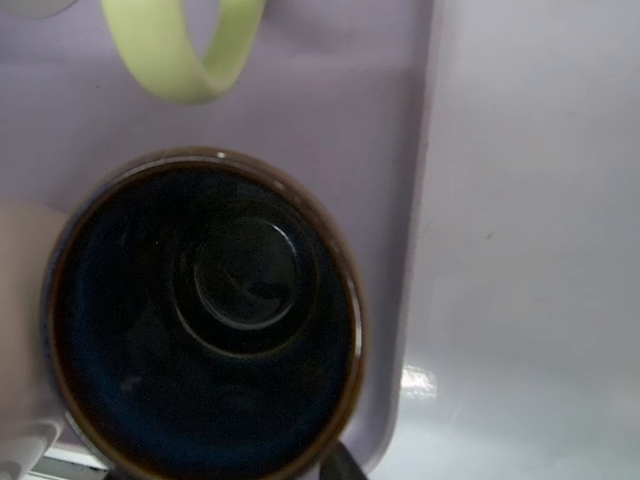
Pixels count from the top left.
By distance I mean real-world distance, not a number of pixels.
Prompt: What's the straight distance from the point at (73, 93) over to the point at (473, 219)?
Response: approximately 157 mm

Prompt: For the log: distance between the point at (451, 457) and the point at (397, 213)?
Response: approximately 88 mm

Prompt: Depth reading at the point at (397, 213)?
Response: approximately 149 mm

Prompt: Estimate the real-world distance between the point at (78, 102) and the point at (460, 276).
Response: approximately 157 mm

